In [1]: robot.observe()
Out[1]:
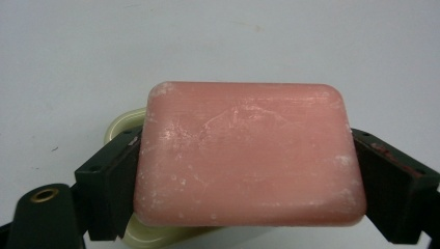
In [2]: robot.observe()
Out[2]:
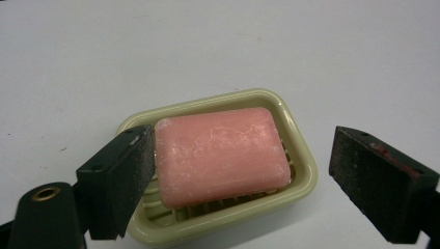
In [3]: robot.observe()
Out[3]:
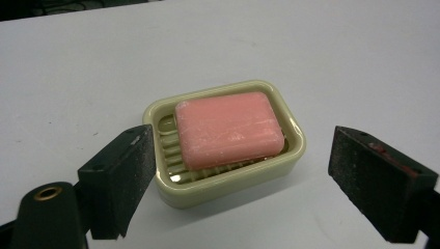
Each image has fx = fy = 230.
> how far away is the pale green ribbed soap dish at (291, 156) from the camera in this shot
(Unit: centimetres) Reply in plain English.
The distance from the camera to the pale green ribbed soap dish at (291, 156) is 17.2 cm.
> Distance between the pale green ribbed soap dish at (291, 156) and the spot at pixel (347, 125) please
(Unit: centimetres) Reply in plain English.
distance from the pale green ribbed soap dish at (291, 156) to the spot at pixel (347, 125) is roughly 9.9 cm
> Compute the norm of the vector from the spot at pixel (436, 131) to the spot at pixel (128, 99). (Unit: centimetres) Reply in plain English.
The real-world distance between the spot at pixel (436, 131) and the spot at pixel (128, 99) is approximately 32.3 cm.
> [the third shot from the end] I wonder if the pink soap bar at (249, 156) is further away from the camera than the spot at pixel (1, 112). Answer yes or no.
no
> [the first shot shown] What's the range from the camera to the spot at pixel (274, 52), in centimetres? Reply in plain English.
In camera coordinates, the spot at pixel (274, 52) has a depth of 21.6 cm.
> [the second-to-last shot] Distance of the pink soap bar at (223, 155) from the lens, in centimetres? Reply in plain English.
The depth of the pink soap bar at (223, 155) is 12.9 cm.
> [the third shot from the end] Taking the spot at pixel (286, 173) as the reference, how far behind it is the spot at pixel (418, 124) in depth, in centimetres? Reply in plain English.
Along the optical axis, the spot at pixel (418, 124) lies beyond the spot at pixel (286, 173) by 12.1 cm.
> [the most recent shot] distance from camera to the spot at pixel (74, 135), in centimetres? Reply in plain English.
Along the camera's viewing axis, the spot at pixel (74, 135) is 20.0 cm out.
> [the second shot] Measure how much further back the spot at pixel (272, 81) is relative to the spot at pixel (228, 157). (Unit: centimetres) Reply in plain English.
Relative to the camera, the spot at pixel (272, 81) is deeper than the spot at pixel (228, 157) by 8.7 cm.
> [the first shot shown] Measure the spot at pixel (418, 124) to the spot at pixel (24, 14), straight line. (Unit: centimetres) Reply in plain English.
The actual distance between the spot at pixel (418, 124) and the spot at pixel (24, 14) is close to 37.6 cm.
